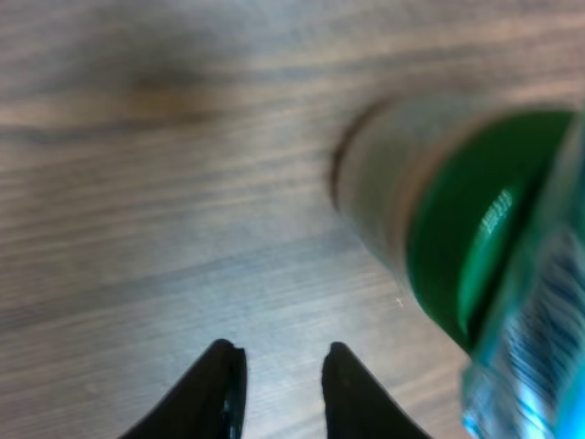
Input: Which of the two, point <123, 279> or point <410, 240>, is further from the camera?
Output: Point <123, 279>.
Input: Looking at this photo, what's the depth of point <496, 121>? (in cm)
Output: Looks like 9.4 cm.
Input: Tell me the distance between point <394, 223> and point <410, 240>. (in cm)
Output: Estimated: 0.9 cm.
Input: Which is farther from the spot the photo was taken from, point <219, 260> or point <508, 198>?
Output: Farther: point <219, 260>
